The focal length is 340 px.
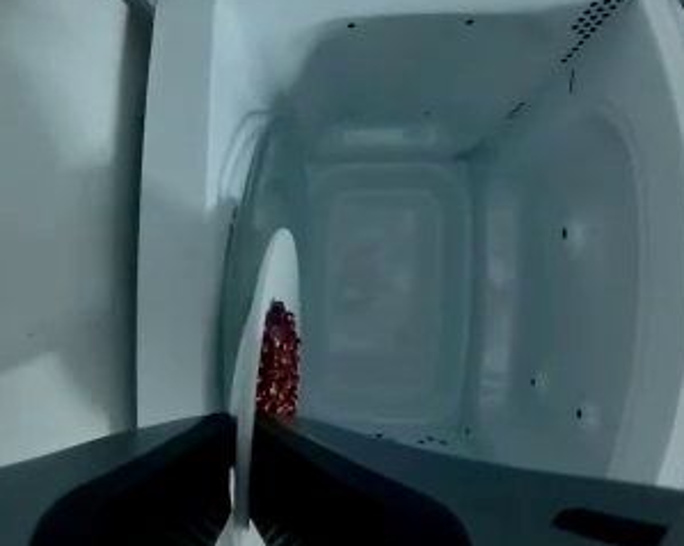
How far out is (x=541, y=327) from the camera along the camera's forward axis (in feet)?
0.85

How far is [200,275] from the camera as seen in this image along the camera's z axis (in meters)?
0.11

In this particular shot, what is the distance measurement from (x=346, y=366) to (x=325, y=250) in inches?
5.01

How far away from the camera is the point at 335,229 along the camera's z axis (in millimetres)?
369

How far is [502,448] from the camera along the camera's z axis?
0.28 m

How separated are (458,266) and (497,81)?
0.20 metres

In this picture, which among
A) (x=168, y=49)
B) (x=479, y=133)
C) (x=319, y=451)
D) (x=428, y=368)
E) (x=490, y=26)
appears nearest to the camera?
(x=319, y=451)

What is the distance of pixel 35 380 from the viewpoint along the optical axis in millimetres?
78

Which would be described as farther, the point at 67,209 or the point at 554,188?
the point at 554,188

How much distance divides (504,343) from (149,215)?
0.30 meters

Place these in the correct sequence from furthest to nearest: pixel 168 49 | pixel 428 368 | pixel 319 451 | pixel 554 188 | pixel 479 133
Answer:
pixel 428 368 → pixel 479 133 → pixel 554 188 → pixel 168 49 → pixel 319 451

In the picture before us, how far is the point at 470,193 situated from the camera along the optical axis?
1.157ft

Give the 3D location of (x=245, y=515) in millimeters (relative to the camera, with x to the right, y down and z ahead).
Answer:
(-26, 80, 98)

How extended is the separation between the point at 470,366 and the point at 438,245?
125 mm

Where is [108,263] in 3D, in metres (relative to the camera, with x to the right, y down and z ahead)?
(-0.088, -0.002, 0.112)

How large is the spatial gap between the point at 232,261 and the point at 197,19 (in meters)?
0.10

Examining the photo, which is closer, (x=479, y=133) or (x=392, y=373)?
(x=479, y=133)

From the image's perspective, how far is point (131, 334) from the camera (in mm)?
127

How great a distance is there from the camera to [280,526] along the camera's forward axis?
0.09 m

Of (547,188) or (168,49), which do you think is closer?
(168,49)

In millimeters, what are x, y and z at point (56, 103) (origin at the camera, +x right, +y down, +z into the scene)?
(-89, -56, 78)

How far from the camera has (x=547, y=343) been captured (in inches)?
9.80

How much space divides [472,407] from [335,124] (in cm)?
29.6
